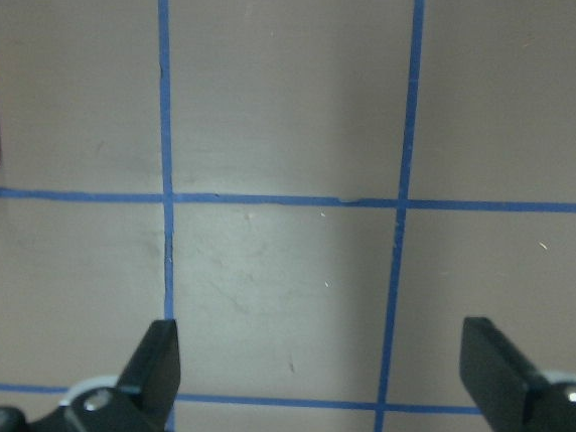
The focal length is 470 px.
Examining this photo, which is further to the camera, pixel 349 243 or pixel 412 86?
pixel 349 243

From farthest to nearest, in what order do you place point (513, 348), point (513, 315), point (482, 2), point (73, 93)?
point (513, 315), point (73, 93), point (482, 2), point (513, 348)

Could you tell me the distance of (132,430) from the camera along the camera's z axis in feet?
0.287

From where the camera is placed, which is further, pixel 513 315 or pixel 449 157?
pixel 513 315

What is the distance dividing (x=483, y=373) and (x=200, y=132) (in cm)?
38.8

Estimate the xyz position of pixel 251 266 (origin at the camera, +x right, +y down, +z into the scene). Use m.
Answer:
(-0.039, 0.053, 0.499)

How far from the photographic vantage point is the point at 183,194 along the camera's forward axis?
48.3cm

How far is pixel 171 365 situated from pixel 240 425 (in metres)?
0.455

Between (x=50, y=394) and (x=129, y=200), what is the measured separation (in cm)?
25.5

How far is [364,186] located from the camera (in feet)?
1.557

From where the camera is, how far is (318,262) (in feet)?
1.625

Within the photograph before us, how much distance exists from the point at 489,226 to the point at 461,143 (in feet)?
0.297

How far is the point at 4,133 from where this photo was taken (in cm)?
47.3

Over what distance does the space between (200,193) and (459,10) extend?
0.302 m

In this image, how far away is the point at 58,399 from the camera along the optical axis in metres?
0.545

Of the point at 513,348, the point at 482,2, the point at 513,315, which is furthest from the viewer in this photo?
the point at 513,315

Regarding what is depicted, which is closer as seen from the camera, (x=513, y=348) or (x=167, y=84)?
(x=513, y=348)

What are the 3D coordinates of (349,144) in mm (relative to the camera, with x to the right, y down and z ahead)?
(61, -71, 465)

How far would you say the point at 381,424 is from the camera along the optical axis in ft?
1.770

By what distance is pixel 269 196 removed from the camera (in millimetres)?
480

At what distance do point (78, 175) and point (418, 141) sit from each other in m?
0.345

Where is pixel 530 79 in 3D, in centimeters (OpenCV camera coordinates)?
(22.8, -12.9, 44.4)

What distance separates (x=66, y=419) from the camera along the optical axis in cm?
9.5
